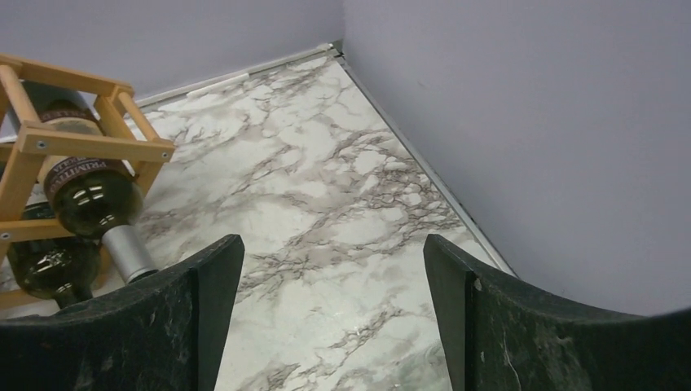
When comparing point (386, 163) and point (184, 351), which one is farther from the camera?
point (386, 163)

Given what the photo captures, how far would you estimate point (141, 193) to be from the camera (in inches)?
14.09

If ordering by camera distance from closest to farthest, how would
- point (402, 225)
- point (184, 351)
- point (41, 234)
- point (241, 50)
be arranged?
1. point (184, 351)
2. point (41, 234)
3. point (402, 225)
4. point (241, 50)

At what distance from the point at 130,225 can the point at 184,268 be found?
0.901 ft

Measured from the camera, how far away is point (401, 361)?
0.422 metres

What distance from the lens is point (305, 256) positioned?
1.597 feet

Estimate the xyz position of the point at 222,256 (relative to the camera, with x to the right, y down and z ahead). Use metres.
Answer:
(-0.044, 0.021, 0.125)

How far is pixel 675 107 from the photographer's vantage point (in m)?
0.283

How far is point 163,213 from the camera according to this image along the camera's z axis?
0.511 meters

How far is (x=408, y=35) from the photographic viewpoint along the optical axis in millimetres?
551

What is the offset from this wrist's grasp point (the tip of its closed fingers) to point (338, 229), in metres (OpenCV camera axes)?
(-0.008, 0.026, 0.361)

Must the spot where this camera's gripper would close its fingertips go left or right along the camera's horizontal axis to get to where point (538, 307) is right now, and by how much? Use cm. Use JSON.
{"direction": "right", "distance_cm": 4.4}

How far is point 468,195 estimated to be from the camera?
0.565m

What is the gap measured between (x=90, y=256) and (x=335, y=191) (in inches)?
12.47

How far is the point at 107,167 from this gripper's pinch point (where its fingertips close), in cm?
29.6

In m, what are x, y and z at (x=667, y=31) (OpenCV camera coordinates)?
(0.247, -0.128, 0.270)

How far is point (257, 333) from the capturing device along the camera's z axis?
43.1cm

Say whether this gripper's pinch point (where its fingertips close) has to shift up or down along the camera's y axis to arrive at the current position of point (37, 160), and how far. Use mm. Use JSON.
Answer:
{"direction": "up", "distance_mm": 50}

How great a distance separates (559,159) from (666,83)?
124mm

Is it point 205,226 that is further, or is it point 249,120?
point 249,120

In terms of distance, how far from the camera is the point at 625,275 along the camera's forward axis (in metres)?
0.379

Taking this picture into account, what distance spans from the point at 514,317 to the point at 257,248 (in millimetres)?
449

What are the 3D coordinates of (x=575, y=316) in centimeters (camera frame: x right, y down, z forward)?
(4.1, 2.1, 6.2)

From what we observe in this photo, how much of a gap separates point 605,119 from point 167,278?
39.2 cm

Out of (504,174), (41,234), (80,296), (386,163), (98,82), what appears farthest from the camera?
(386,163)

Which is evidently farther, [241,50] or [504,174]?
[241,50]

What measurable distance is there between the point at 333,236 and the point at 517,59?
31.8 cm
